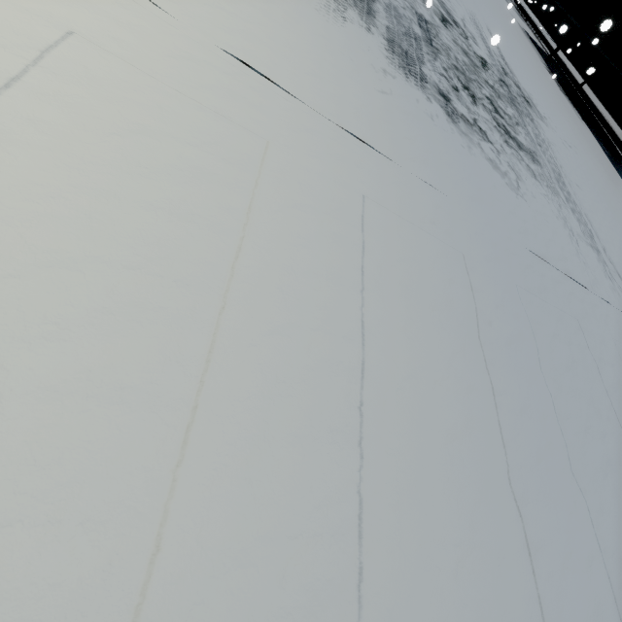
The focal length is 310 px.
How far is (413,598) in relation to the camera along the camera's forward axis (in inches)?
37.2

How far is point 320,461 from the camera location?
3.22ft

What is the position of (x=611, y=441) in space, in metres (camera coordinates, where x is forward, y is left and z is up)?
(2.00, -1.93, -0.84)

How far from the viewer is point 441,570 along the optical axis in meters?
1.03

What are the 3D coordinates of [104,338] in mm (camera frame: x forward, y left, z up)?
(823, 546, -73)

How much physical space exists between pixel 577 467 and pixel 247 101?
2.63m

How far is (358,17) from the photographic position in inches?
119

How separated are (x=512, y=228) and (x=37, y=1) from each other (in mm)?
3245

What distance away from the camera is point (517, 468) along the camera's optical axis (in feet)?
4.73

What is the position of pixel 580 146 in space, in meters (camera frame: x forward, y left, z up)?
(7.47, -6.48, 3.96)

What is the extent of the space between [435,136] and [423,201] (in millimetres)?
1094

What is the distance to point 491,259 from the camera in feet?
7.32

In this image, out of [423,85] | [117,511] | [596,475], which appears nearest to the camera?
[117,511]

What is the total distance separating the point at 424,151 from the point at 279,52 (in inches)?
49.1

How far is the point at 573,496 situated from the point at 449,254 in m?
1.41

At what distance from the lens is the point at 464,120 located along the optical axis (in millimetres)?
3365

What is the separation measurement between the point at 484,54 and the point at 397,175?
6288 mm

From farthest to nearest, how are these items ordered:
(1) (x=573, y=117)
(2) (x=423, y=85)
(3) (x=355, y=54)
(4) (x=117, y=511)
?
(1) (x=573, y=117)
(2) (x=423, y=85)
(3) (x=355, y=54)
(4) (x=117, y=511)

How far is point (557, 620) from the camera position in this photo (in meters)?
1.17

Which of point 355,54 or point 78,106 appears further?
point 355,54

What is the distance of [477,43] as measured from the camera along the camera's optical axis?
615 centimetres

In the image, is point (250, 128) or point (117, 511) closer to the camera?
point (117, 511)
